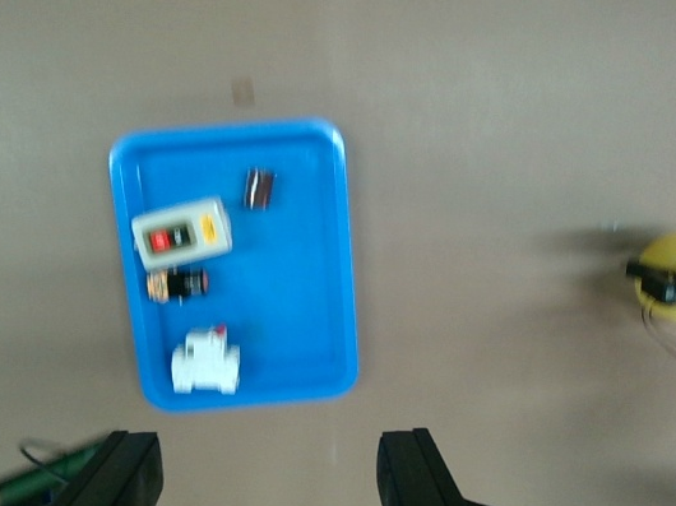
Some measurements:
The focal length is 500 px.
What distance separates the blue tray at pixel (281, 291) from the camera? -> The distance from the camera to the blue tray at pixel (281, 291) is 0.609 metres.
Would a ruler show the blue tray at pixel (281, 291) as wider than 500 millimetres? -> no
